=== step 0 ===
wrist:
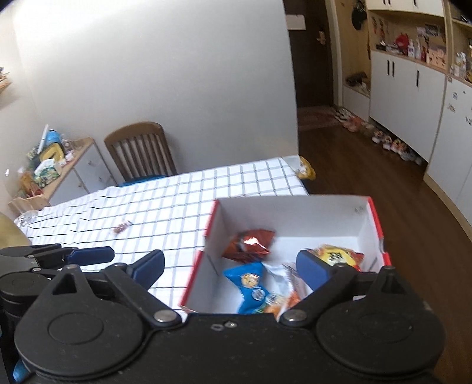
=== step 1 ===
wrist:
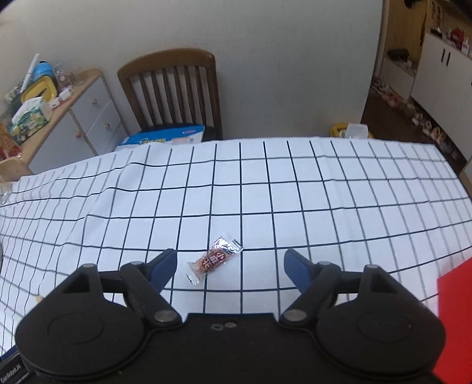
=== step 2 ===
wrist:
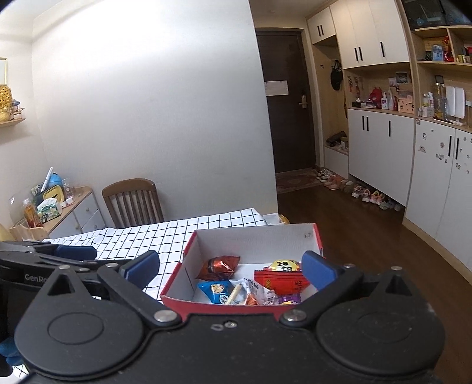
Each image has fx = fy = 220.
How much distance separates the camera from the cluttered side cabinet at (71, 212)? 102.6 cm
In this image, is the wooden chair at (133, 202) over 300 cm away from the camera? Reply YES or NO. NO
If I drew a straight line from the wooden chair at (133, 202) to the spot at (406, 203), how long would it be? 217.2 cm
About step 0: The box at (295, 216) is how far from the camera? 37.8 cm
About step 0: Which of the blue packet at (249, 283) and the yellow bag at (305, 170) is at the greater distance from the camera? The yellow bag
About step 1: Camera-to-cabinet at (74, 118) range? 58.7 cm
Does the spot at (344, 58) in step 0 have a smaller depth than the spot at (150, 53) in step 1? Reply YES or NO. NO
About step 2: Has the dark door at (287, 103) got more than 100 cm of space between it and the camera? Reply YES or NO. YES
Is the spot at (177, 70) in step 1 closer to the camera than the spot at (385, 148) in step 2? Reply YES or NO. YES
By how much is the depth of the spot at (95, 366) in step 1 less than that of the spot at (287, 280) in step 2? 30.9 cm
